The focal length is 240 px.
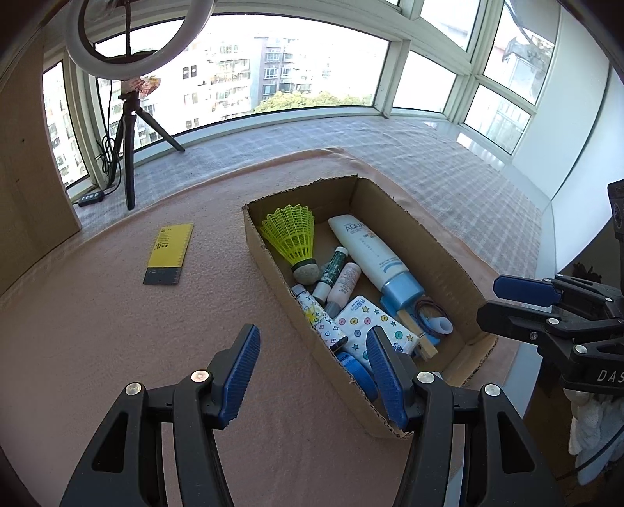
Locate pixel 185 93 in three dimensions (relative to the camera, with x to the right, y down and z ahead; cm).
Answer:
(-28.7, -38.6, 37.6)

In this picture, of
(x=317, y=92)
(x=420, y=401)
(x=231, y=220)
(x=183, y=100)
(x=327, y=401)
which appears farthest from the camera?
(x=317, y=92)

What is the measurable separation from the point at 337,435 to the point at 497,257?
411mm

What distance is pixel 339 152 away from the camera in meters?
0.463

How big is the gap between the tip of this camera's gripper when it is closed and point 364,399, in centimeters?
6.5

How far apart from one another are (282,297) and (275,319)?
32mm

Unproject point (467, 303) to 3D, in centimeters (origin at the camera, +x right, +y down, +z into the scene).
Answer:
(17.2, 4.1, 22.7)

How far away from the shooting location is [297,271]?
240mm

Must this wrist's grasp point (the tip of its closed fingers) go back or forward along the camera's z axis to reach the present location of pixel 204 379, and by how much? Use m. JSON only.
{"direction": "back", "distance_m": 0.059}

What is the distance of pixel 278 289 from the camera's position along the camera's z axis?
22.0 cm

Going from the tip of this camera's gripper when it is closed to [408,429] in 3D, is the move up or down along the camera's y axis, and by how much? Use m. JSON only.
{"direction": "down", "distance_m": 0.018}

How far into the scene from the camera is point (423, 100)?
0.891 metres

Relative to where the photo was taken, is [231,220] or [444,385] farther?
[231,220]

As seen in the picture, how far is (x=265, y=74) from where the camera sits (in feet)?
1.490

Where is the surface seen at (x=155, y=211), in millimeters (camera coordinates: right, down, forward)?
(-244, -85, 304)

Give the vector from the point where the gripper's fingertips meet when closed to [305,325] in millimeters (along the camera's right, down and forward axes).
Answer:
(-6, 12, 57)

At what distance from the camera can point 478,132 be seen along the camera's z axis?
1.033 meters

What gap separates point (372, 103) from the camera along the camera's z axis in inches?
28.91

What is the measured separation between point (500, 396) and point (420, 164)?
0.589 m

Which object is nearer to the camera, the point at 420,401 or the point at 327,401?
the point at 420,401

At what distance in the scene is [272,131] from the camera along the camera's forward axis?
1.689ft

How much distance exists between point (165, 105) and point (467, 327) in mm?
674

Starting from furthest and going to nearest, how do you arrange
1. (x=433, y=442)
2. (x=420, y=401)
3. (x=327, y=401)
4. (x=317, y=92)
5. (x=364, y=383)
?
(x=317, y=92), (x=327, y=401), (x=364, y=383), (x=420, y=401), (x=433, y=442)

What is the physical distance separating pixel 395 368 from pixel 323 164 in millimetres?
420

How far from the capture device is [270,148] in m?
0.456

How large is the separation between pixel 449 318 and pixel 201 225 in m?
0.340
